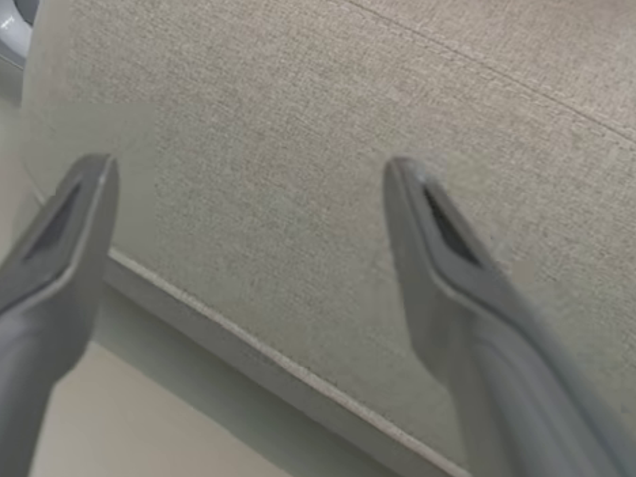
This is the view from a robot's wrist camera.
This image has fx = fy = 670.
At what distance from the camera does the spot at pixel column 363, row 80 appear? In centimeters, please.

approximately 30.9 centimeters

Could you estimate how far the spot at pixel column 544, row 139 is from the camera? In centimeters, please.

approximately 30.2 centimeters

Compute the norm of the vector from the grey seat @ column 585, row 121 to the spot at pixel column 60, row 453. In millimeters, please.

approximately 374 millimeters

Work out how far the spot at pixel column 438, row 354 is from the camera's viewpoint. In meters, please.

approximately 0.090 meters

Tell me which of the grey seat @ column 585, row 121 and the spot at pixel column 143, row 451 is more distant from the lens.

the spot at pixel column 143, row 451

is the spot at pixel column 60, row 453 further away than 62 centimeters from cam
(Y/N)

N

